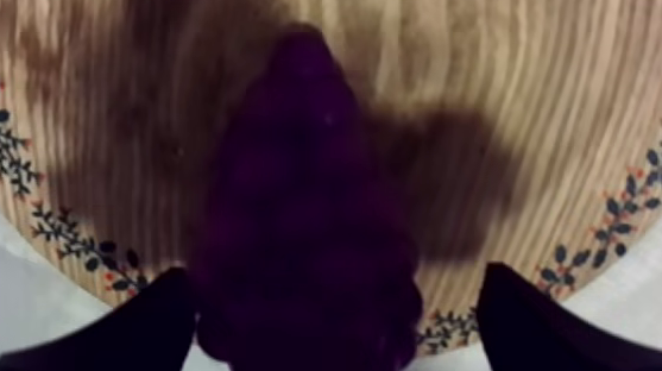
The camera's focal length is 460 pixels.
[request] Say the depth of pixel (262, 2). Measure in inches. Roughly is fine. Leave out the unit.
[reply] 5
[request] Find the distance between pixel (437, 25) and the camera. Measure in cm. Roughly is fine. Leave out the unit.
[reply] 13
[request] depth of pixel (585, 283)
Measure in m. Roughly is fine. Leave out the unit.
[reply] 0.16
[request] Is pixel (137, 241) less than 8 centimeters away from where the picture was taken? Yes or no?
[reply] no
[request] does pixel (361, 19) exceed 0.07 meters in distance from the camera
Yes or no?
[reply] yes
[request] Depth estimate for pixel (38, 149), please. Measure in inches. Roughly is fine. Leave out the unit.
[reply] 6
